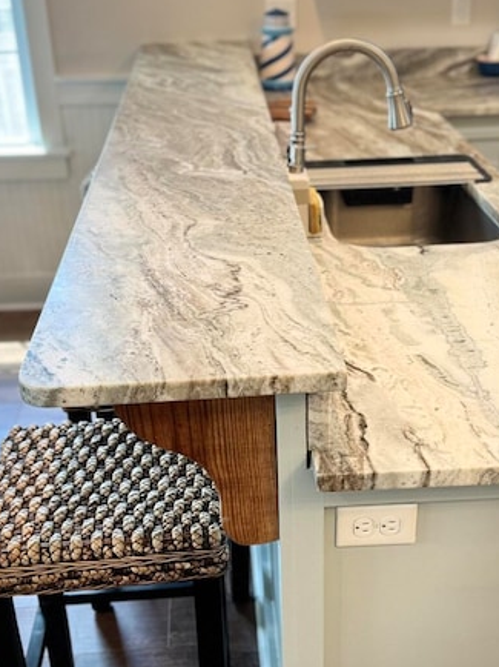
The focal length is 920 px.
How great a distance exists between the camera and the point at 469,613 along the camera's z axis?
1.31 meters

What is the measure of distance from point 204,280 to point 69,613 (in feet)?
3.99

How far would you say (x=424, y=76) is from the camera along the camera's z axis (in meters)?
3.50

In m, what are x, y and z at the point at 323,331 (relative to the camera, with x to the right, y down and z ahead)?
(0.09, 0.00, 1.15)

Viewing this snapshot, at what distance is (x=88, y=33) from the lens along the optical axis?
350 centimetres

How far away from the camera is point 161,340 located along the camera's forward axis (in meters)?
1.12

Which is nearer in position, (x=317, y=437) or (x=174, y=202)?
(x=317, y=437)

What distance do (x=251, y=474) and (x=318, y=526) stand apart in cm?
12

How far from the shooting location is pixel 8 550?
142 centimetres

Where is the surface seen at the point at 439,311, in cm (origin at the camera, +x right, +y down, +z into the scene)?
(32, -4, 152)

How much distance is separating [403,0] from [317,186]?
158 cm

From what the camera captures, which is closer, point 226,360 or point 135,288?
point 226,360

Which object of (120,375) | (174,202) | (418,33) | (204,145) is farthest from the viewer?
(418,33)

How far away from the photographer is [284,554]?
1.24 meters

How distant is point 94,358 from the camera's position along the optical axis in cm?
108

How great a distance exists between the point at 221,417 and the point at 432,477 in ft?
0.89

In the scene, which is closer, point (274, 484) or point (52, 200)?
point (274, 484)

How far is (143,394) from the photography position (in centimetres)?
103

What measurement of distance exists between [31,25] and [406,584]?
284cm

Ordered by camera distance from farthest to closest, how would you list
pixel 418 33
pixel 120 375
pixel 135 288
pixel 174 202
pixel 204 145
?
pixel 418 33 → pixel 204 145 → pixel 174 202 → pixel 135 288 → pixel 120 375

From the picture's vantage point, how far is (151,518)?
4.82 feet

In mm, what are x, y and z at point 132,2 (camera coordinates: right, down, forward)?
(-426, -1209, 3460)

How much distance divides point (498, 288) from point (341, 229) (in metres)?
0.80
